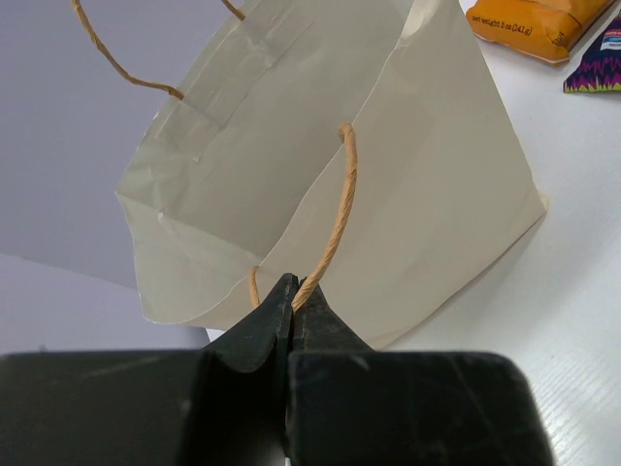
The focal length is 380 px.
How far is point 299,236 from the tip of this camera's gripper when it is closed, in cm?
4.3

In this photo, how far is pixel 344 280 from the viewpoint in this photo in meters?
0.254

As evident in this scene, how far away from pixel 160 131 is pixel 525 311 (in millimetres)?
361

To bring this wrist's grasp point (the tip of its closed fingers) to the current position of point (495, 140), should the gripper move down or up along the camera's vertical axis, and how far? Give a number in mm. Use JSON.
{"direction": "up", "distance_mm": 85}

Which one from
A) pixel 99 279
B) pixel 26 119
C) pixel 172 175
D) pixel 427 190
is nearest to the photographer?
pixel 427 190

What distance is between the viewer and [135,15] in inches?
17.72

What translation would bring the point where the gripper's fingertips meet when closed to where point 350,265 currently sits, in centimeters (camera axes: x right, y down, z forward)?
(3.0, 0.1, 9.9)

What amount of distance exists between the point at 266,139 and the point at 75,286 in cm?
42.8

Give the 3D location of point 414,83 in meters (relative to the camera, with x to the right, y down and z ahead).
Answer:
(0.050, -0.077, 0.187)

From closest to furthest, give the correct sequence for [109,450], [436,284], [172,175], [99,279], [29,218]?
[109,450] → [172,175] → [436,284] → [29,218] → [99,279]

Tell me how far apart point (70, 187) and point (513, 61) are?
0.613 metres

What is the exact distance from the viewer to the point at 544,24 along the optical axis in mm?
410

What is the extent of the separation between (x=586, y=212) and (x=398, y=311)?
0.667ft

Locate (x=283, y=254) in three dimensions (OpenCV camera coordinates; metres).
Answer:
(-0.015, 0.008, 0.190)

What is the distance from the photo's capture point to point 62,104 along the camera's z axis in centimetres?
46.7

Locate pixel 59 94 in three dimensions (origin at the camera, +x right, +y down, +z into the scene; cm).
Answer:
(-31.1, -17.6, 46.0)

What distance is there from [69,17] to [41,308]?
36.1cm

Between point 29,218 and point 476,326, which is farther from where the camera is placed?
point 29,218

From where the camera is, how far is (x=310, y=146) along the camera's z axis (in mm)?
359

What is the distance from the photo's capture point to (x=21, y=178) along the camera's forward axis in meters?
0.492

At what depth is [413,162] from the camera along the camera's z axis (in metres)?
0.222

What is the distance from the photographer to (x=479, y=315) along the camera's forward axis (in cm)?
38.4

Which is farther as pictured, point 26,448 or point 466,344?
point 466,344

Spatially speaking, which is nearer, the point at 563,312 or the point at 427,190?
the point at 427,190

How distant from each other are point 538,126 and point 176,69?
453 millimetres

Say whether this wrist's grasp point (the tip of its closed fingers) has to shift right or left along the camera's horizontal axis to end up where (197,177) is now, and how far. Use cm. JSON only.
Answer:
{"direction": "left", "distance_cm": 9.2}

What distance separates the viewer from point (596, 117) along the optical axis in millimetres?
383
